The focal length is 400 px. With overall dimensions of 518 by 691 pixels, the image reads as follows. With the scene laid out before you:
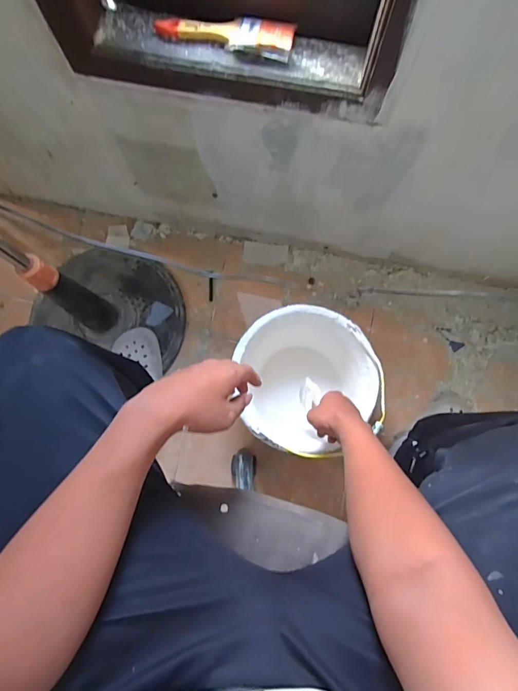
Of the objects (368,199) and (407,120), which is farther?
(368,199)

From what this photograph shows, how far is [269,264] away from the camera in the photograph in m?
1.046

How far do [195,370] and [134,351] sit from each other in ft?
1.748

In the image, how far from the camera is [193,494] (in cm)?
50.9

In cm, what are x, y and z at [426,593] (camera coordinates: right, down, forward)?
(12.8, 18.9, 30.3)

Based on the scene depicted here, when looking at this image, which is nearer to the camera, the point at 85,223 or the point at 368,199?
the point at 368,199

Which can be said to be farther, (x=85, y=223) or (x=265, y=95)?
(x=85, y=223)

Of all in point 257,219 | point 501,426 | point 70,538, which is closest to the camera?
point 70,538

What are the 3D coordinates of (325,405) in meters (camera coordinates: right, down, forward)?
(0.105, 0.096, 0.630)

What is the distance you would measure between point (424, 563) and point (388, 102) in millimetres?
558

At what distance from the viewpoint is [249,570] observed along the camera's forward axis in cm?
39.5

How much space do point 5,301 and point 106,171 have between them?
436 mm

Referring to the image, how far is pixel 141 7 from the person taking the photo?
591 mm

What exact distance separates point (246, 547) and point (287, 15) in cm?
71.2

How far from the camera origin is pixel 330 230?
0.922 metres

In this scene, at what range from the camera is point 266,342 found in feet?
2.714

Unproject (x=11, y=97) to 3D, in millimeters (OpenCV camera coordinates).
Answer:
(-429, -430, 689)

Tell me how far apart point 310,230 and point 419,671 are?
834 millimetres

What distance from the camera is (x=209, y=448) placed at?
3.120 ft

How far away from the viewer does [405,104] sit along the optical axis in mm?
549

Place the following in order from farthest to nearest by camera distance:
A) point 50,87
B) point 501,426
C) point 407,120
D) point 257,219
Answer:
point 257,219, point 50,87, point 407,120, point 501,426

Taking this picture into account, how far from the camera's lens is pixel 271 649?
1.147ft

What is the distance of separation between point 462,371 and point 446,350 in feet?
0.203
